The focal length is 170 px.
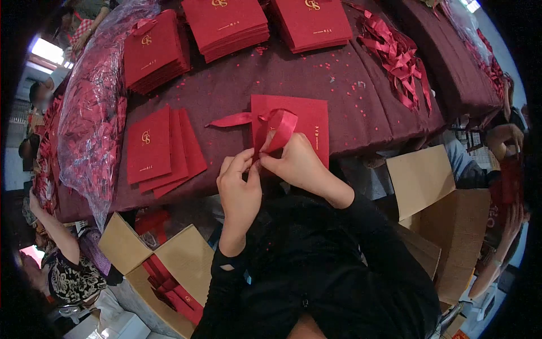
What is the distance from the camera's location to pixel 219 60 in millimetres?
306

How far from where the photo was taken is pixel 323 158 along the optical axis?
29.5cm

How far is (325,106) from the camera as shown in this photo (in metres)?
0.295

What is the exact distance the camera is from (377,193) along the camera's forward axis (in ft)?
3.458

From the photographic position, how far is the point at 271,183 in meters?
0.364

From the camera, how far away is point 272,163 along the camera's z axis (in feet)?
0.807

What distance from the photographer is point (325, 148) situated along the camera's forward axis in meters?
0.295

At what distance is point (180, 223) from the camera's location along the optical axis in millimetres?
1065

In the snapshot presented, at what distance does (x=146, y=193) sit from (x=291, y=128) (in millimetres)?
318

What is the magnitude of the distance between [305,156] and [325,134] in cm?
9.3

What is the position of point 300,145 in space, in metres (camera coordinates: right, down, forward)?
(0.040, -0.034, 0.230)

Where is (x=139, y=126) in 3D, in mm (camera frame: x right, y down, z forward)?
(-294, -98, 296)

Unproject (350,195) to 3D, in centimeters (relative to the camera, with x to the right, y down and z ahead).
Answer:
(12.6, 4.1, 25.3)

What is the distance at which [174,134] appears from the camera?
293mm
